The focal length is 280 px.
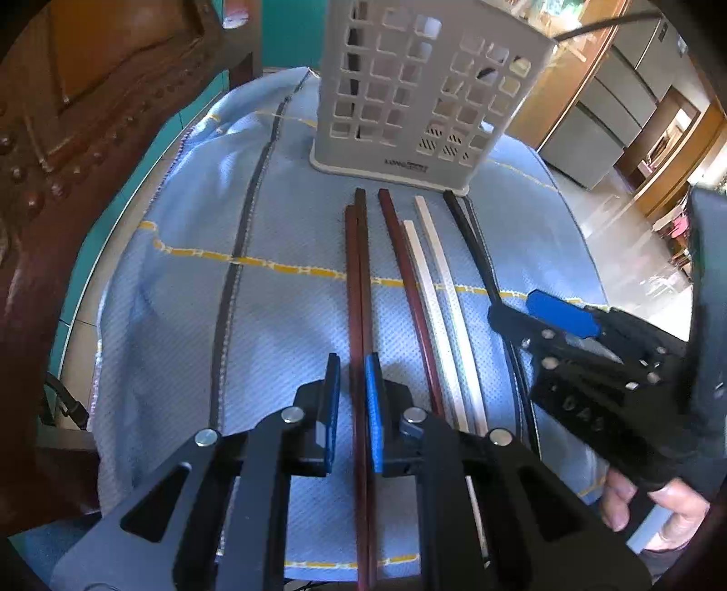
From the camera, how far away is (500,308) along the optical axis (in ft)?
0.486

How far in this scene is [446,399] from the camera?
13.7 cm

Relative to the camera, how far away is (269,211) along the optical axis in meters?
0.168

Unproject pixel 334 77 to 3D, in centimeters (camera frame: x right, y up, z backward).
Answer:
(-1.0, 13.1, -13.3)

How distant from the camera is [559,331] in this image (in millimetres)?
106

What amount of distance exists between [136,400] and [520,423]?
21.5 cm

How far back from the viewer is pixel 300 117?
0.223 meters

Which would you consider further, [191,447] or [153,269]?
[153,269]

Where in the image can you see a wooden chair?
(68,136)

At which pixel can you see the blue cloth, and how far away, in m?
[291, 318], 0.141 m

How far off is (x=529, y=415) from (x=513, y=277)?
0.102m

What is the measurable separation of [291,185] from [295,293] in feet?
0.279

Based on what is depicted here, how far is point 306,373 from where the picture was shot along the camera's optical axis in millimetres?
131

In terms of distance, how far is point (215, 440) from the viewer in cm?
6.2

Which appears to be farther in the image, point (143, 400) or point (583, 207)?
point (583, 207)

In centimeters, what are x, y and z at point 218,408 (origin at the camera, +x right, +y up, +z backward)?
(-6.2, -5.4, -11.3)

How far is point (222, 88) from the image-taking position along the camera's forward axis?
900 millimetres

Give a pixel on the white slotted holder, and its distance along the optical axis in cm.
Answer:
(422, 91), 13.8 cm

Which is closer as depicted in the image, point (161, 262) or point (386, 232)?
point (161, 262)

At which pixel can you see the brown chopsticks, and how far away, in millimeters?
(357,296), 153 millimeters

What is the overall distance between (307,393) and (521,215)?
9.74 inches
